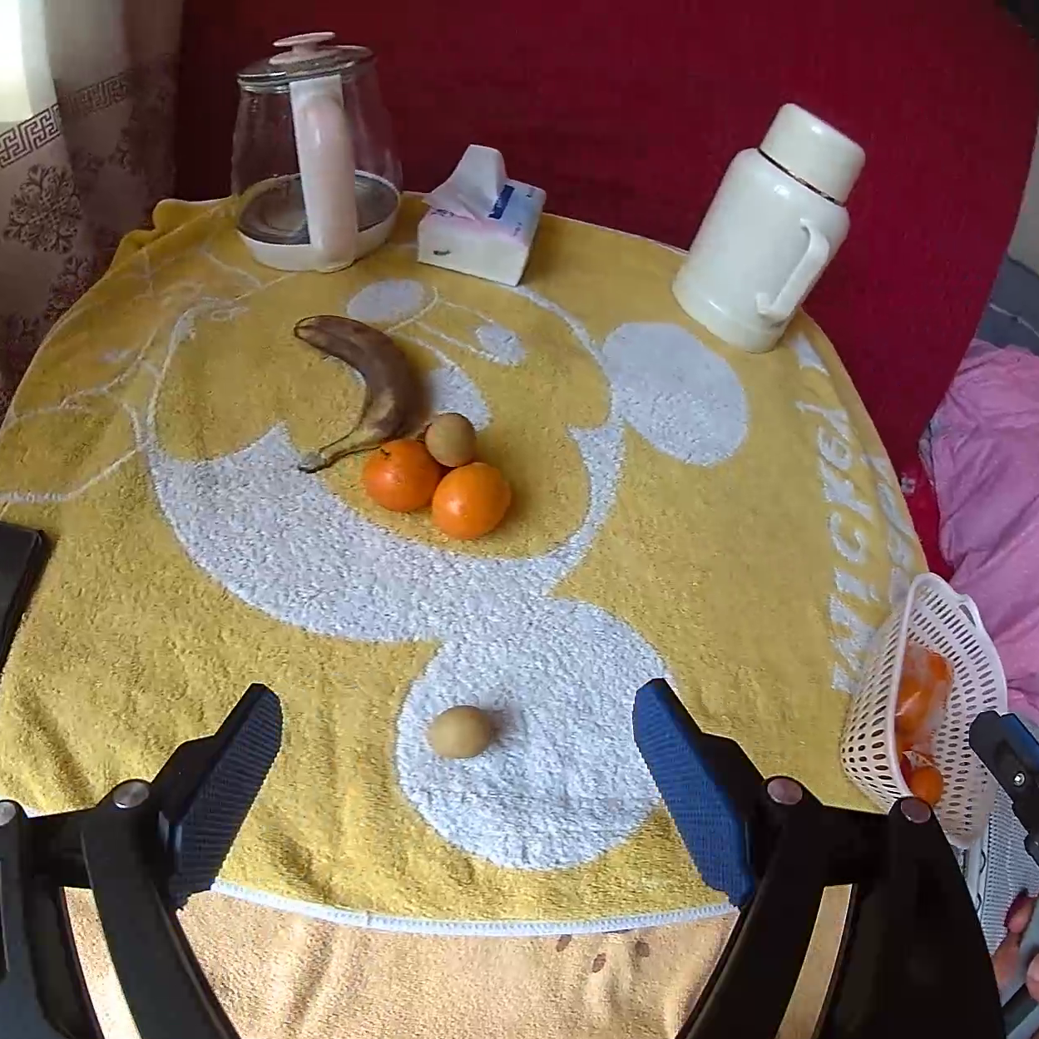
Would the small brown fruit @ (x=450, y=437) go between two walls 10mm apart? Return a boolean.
False
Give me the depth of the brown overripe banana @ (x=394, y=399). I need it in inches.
Roughly 11.7in.
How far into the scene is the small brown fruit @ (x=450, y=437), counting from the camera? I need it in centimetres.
Roughly 26.3cm.
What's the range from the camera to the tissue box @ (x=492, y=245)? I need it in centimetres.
Roughly 36.6cm.
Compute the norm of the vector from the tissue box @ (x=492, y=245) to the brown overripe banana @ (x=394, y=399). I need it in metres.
Roughly 0.184m.
